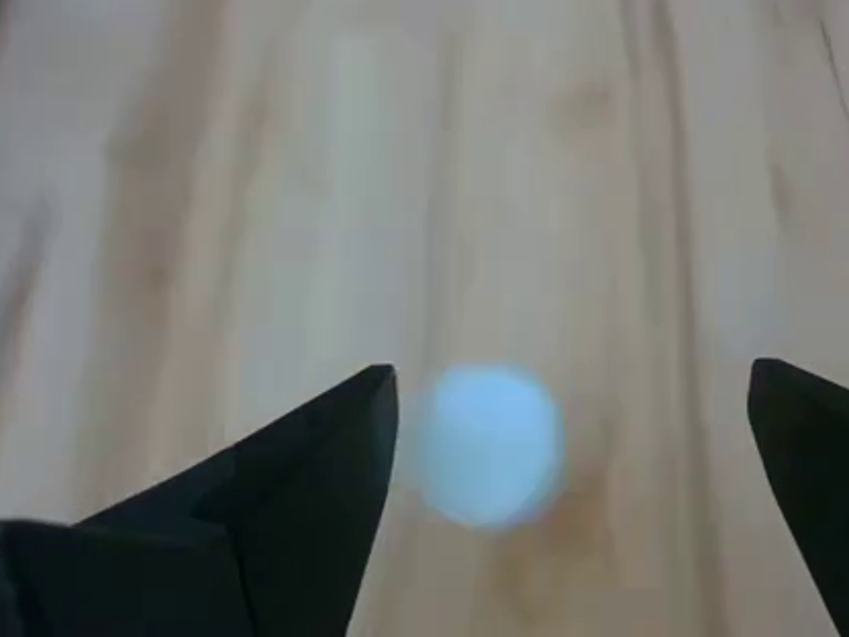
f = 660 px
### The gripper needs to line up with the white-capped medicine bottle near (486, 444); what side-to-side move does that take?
1.4 centimetres to the left

